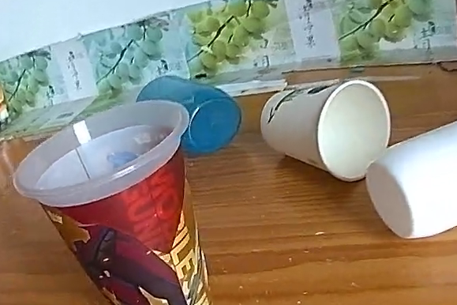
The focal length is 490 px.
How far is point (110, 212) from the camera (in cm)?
19.9
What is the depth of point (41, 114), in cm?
69.1
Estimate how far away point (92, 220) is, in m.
0.20
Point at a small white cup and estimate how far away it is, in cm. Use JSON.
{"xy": [335, 127], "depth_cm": 33.6}
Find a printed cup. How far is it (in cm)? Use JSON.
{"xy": [107, 181], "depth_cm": 18.9}
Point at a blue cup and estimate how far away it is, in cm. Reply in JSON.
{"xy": [212, 113], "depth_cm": 41.9}
